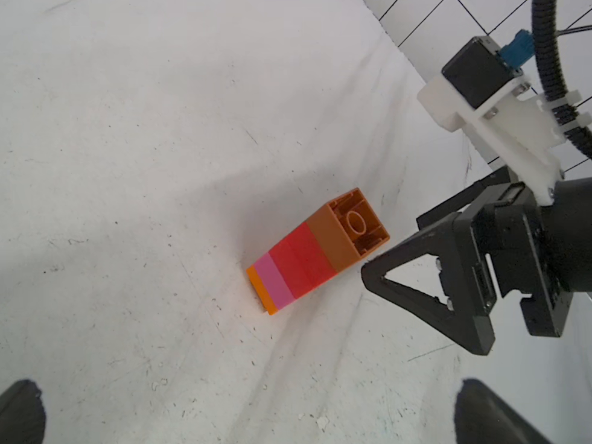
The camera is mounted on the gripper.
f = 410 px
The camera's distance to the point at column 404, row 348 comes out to 33.4cm.
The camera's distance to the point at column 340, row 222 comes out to 21.7cm.
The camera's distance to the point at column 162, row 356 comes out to 21.9cm.
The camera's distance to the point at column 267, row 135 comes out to 34.6cm.
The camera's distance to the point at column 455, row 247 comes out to 21.5cm.
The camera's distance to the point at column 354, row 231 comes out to 21.9cm.
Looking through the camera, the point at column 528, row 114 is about 23.6cm away.
